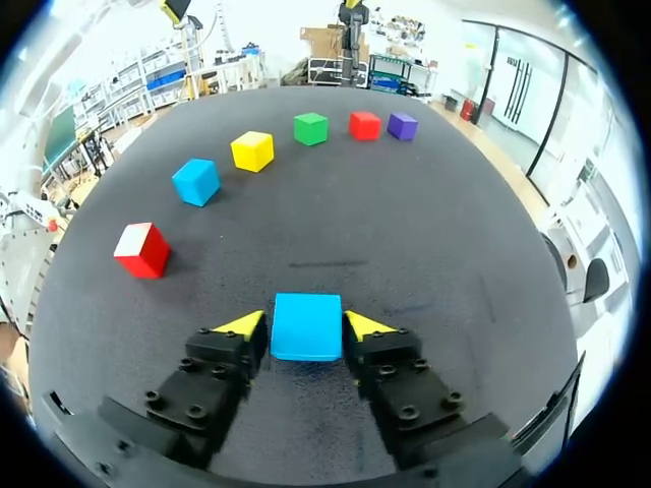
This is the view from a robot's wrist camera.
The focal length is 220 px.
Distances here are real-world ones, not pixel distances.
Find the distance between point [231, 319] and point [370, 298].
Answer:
87mm.
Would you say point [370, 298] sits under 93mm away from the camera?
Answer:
No.
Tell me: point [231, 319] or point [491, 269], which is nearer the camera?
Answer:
Point [231, 319].
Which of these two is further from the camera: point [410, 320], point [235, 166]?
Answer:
Point [235, 166].
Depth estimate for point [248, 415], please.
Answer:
81mm.
